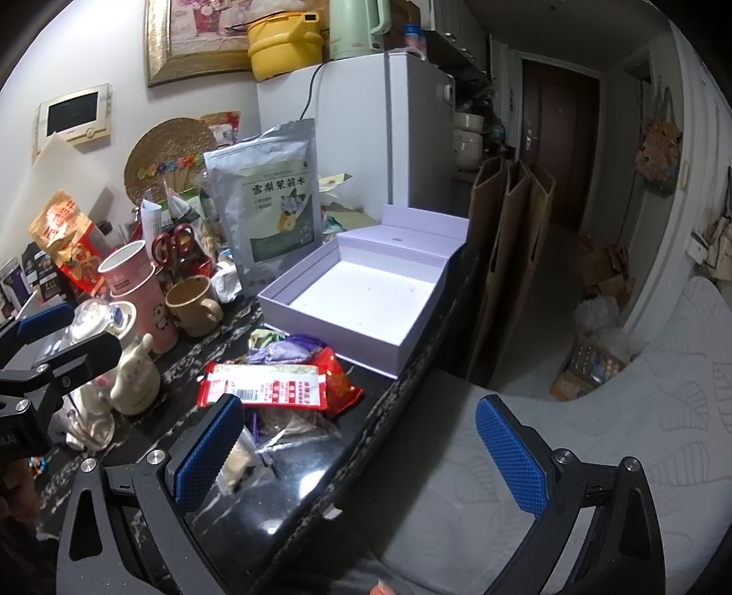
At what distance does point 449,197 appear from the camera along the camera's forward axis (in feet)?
3.232

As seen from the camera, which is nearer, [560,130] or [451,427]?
[451,427]

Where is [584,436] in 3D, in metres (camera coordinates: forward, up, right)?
(0.348, -0.222, 0.400)

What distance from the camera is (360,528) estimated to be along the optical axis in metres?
0.399

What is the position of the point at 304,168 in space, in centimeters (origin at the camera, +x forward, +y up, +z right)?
(43.1, 24.6, -9.5)

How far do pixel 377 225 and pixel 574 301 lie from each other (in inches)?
67.41

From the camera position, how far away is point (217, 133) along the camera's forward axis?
60.0 centimetres

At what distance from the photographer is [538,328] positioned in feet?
4.589

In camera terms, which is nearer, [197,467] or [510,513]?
[197,467]

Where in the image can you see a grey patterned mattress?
[594, 457]

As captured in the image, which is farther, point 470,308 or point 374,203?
point 470,308

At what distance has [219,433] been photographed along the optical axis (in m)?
0.085

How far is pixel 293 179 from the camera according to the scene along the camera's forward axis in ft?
1.392

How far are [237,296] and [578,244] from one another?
319.1 cm

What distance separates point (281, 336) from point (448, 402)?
41.5 cm

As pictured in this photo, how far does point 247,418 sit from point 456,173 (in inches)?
51.10

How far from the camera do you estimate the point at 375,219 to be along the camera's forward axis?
2.420 feet

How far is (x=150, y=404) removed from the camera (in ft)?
0.972

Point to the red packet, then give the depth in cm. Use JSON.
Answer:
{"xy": [266, 389], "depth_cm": 27.0}
